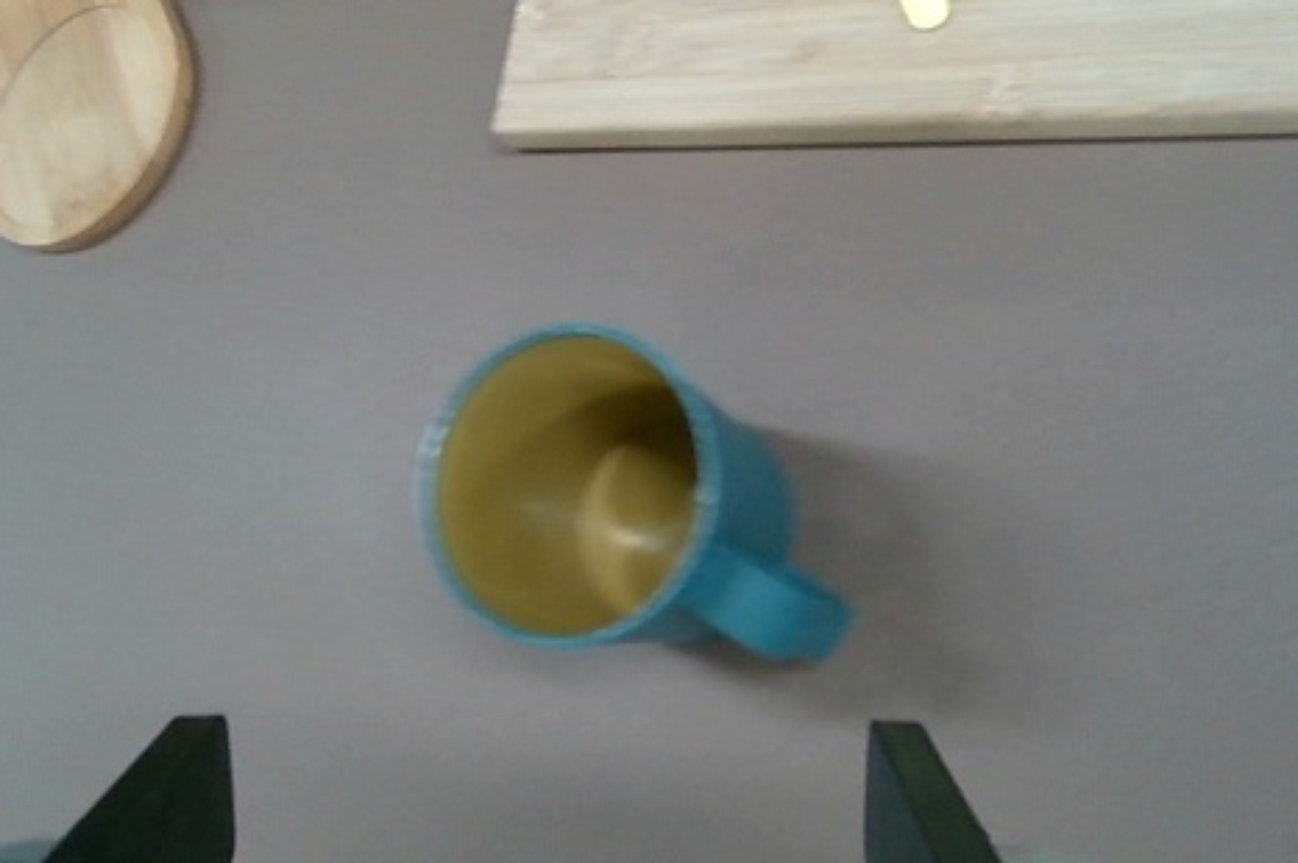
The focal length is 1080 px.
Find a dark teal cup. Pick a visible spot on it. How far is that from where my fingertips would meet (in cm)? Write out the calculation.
Where the fingertips would meet: pixel (548, 781), depth ≈ 16.4 cm
Dark teal cup: pixel (580, 488), depth ≈ 36.6 cm
Ahead = object depth − fingertip depth = 36.6 − 16.4 = 20.2 cm
Right of the fingertips ≈ -0.2 cm
Down from the fingertips ≈ -2.3 cm
Total distance = √(ahead² + right² + down²) = √(20.2² + (-0.2)² + (-2.3)²) = 20.3 cm
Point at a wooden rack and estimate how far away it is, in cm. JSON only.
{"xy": [71, 101], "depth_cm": 53.0}
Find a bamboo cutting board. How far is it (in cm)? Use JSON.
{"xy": [1277, 26], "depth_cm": 31.0}
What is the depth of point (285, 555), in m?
0.423
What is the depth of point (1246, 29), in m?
0.313
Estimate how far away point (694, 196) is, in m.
0.390
